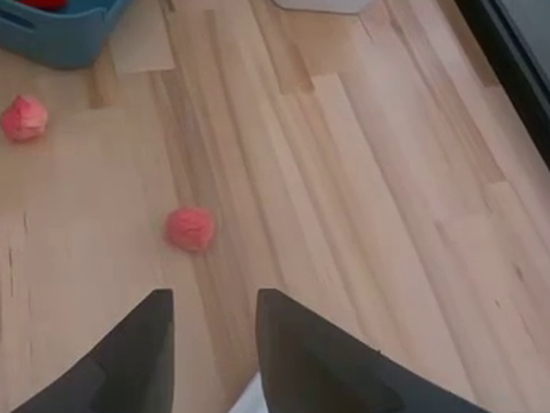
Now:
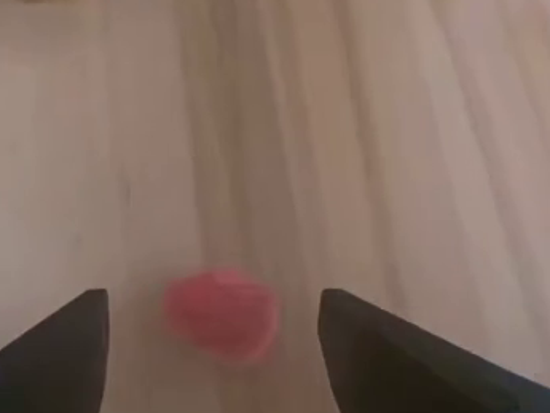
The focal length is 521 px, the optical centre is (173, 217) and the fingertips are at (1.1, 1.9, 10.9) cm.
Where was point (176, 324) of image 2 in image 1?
[170, 235]
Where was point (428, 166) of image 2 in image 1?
[275, 175]
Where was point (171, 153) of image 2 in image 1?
[161, 169]
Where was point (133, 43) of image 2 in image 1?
[140, 125]
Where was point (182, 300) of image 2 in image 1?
[171, 223]
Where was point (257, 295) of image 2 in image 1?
[204, 216]
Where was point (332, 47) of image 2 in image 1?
[228, 125]
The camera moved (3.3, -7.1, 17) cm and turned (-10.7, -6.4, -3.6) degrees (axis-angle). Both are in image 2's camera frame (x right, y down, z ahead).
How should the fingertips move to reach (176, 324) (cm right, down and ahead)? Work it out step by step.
In image 1: (170, 235)
Lens distortion: small
Corrected for the turn = (170, 235) rotated by (10.7, 6.4, 3.6) degrees = (231, 138)
Shift in y = 138 - 324 = -186 px
Pixels from centre = 138 - 217 = -79 px
Depth = (focal length * move down - pixels from centre * move ahead) / shift = (521 * (-7.1) - (-79) * 17) / (-186) = (-3699.1 - (-1343)) / (-186) = -2356.1 / (-186) = 12.7 cm
Right of the camera = (x - centre x) * depth / focal length = (176 - 173) * 12.7 / 521 = 0.1 cm
Down from the camera = (y - centre y) * depth / focal length = (324 - 217) * 12.7 / 521 = 2.6 cm
Offset = (right, down, depth) - fingertips = (0.1, 2.6, 12.7) - (1.1, 1.9, 10.9) = (-1.0, 0.7, 1.8) cm
Between the fingers? maybe
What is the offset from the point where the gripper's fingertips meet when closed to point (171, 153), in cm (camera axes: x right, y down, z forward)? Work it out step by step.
In image 1: (161, 169)
Lens distortion: small
Corrected for the turn = (161, 169) rotated by (10.7, 6.4, 3.6) degrees = (226, 69)
Shift in y = 69 - 153 = -84 px
Pixels from centre = 69 - 217 = -148 px
Depth = (focal length * move down - pixels from centre * move ahead) / shift = (521 * (-7.1) - (-148) * 17) / (-84) = (-3699.1 - (-2516)) / (-84) = -1183.1 / (-84) = 14.1 cm
Right of the camera = (x - centre x) * depth / focal length = (171 - 173) * 14.1 / 521 = -0.1 cm
Down from the camera = (y - centre y) * depth / focal length = (153 - 217) * 14.1 / 521 = -1.7 cm
Offset = (right, down, depth) - fingertips = (-0.1, -1.7, 14.1) - (1.1, 1.9, 10.9) = (-1.2, -3.6, 3.2) cm
Between the fingers? no
